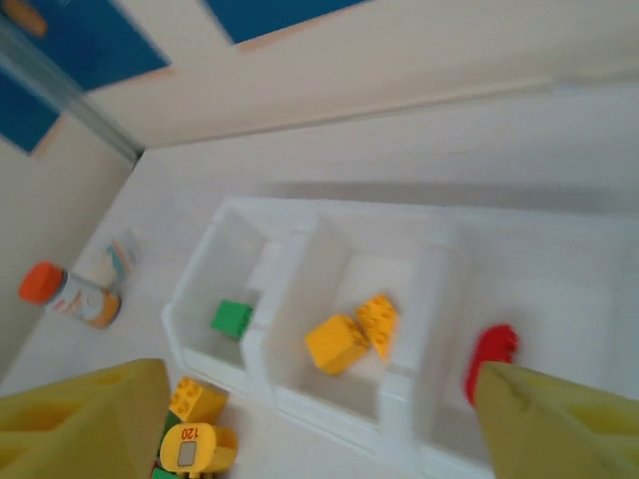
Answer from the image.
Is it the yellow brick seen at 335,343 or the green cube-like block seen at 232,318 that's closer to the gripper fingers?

yellow brick

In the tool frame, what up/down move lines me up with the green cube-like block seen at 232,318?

down by 17.5 cm

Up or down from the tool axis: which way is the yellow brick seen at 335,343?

down

